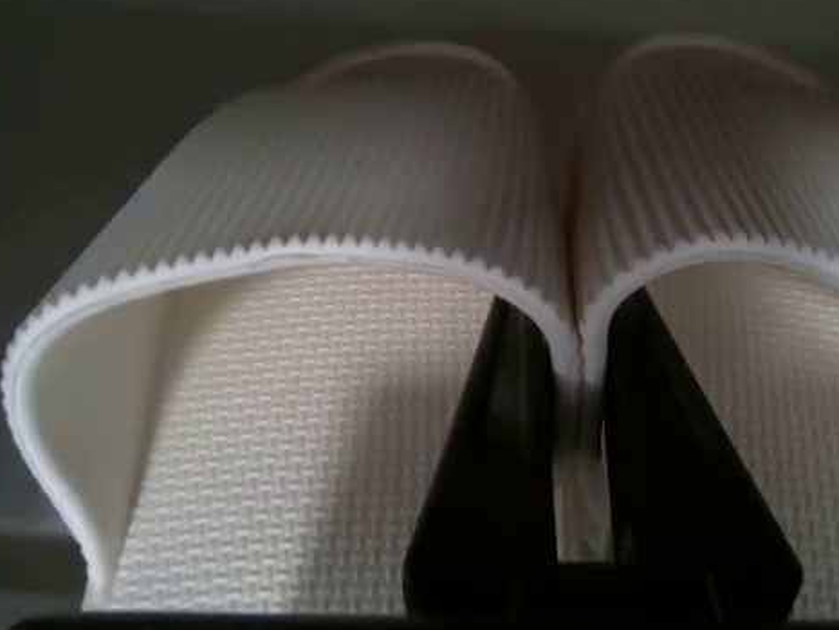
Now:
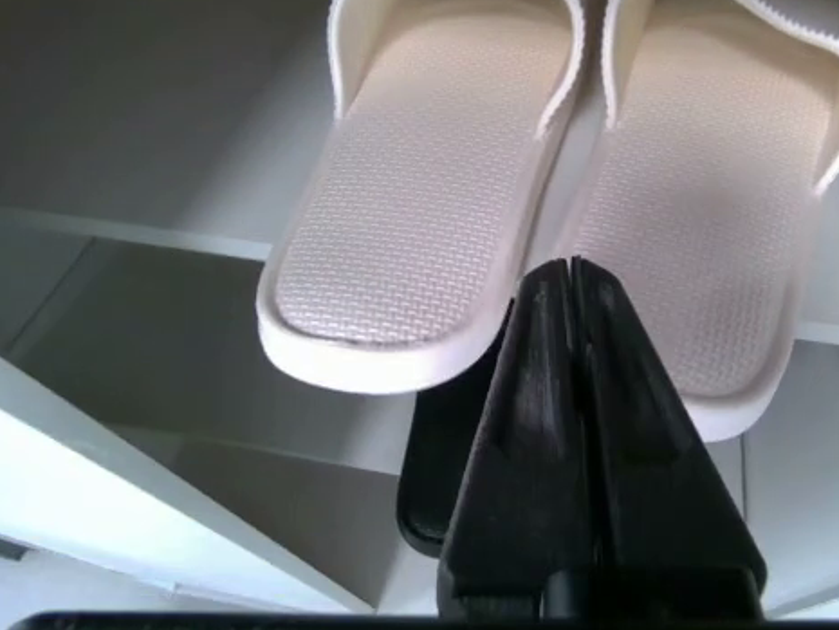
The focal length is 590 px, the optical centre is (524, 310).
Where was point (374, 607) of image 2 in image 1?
out of view
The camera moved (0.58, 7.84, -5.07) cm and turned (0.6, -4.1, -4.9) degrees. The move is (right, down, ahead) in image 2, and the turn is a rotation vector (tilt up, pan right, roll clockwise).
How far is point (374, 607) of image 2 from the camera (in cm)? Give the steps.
Same point in image 1: out of view, so can't triangulate
Depth ~ 57.4 cm
